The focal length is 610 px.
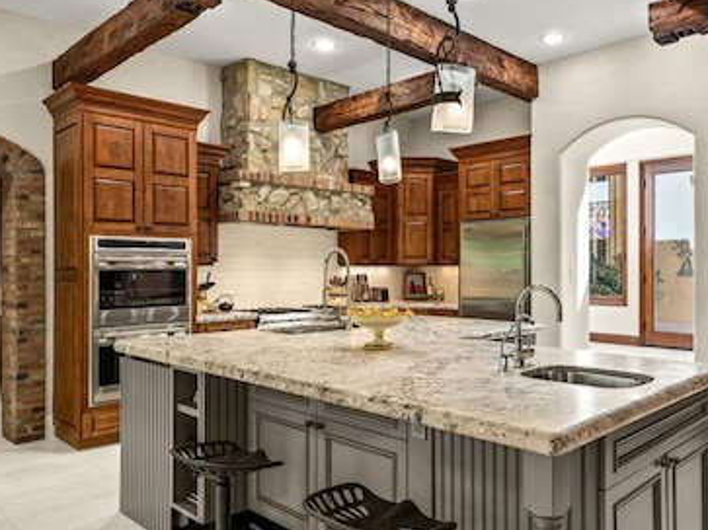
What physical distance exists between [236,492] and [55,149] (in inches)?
141

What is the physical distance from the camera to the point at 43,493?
13.4ft

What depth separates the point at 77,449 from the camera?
502 centimetres

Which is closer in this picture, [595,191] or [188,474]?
[188,474]

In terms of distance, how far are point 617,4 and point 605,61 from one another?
0.98 metres

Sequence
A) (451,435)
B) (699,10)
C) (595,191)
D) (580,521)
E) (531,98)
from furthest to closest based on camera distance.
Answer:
(595,191)
(531,98)
(699,10)
(451,435)
(580,521)

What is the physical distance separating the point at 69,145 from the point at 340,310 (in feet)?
8.69

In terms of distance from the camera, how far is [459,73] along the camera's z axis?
2.96 metres

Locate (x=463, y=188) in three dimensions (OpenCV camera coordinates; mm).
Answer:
(1229, -859, 6634)

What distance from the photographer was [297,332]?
3.89 meters

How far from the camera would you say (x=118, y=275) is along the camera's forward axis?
5.06m

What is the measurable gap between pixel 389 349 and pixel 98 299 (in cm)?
287

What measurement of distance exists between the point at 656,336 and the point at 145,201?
22.0ft

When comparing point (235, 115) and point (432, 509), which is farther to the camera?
point (235, 115)

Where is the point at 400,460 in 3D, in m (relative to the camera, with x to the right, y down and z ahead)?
(0.19, 0.75, 2.34)

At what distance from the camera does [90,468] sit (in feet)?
15.0

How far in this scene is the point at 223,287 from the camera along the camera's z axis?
651 centimetres

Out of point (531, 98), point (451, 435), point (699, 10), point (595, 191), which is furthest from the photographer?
point (595, 191)

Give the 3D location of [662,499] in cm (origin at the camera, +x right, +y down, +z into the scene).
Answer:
(111, 85, 208)

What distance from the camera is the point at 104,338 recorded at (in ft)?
16.5

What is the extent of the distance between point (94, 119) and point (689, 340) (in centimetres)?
730

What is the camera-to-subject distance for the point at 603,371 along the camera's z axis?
92.7 inches
